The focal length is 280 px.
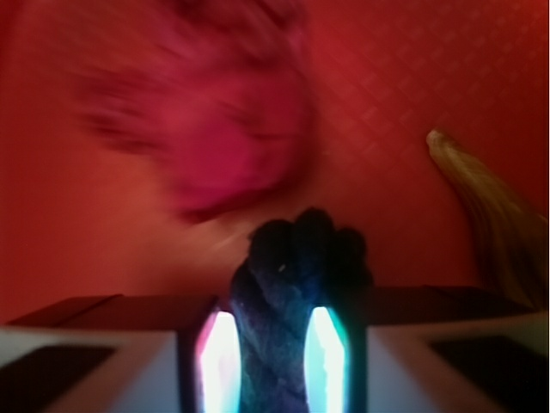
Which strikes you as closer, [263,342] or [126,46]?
[263,342]

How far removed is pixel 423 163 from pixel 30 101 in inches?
5.93

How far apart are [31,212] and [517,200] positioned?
0.559ft

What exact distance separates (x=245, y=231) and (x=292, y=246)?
0.065 ft

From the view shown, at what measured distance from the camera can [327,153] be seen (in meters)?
0.10

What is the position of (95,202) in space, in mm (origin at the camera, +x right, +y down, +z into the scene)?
(-61, -3, 102)

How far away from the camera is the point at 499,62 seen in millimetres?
91

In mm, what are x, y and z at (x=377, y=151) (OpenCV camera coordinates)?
(39, -20, 94)

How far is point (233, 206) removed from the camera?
0.317 ft

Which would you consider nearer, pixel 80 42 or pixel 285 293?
pixel 285 293

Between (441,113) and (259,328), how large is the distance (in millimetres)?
91

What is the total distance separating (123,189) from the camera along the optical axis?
101 millimetres

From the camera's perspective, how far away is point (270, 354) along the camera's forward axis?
7.8 centimetres

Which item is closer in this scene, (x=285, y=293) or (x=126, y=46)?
(x=285, y=293)

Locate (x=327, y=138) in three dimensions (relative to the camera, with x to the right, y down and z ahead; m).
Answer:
(0.022, -0.025, 0.095)

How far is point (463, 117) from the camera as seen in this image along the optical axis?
0.09m

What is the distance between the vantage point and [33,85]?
0.349 feet

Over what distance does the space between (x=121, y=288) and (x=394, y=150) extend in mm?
107

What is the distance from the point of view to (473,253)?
89 millimetres

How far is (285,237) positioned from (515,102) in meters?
0.09

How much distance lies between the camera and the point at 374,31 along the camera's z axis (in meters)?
0.10
